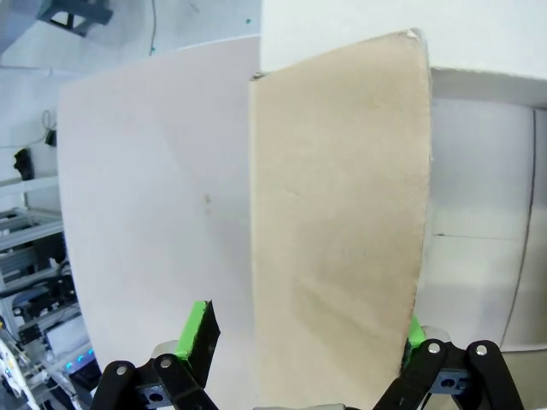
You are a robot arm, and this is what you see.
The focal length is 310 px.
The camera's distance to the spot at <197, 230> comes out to 346mm.
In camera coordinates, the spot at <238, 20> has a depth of 1140mm.
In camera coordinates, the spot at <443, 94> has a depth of 215mm.
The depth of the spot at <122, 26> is 1341mm.
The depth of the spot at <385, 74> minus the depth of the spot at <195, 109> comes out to -199mm.
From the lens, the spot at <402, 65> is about 111mm away.
